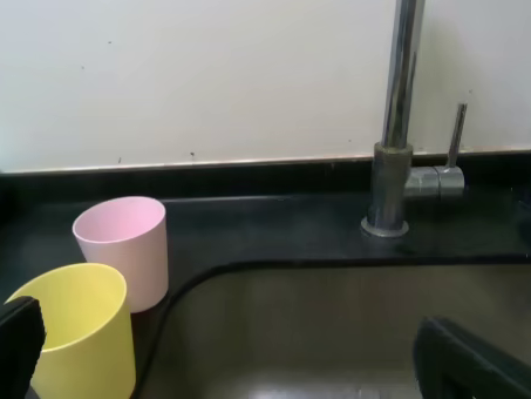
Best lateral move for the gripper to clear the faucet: left.
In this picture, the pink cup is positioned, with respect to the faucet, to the left.
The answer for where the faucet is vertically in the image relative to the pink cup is up.
